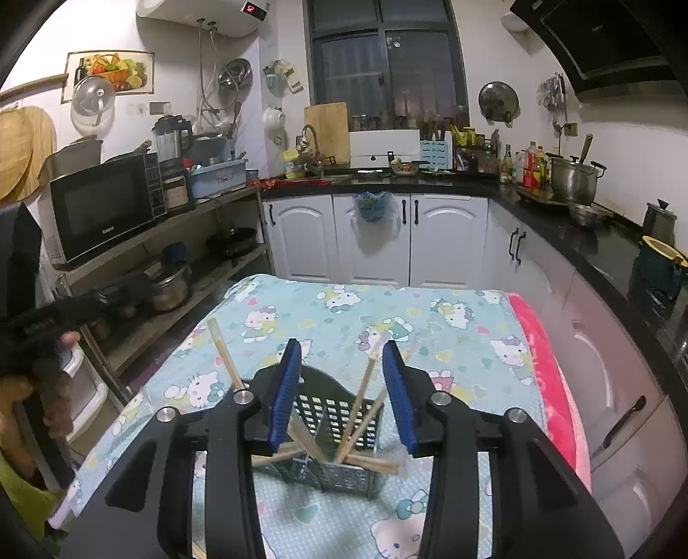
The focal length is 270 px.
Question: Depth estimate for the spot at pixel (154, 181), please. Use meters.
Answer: Around 0.75 meters.

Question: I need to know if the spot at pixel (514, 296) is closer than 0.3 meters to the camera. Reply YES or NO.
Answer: NO.

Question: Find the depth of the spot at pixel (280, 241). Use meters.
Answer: Around 1.57 meters.

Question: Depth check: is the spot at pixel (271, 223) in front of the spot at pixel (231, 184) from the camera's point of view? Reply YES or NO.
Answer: NO.

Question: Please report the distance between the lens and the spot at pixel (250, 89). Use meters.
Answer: Around 1.36 meters.

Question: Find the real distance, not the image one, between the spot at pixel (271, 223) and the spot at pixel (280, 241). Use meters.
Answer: Around 0.12 meters.

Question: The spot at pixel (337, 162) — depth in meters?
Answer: Around 1.75 meters.

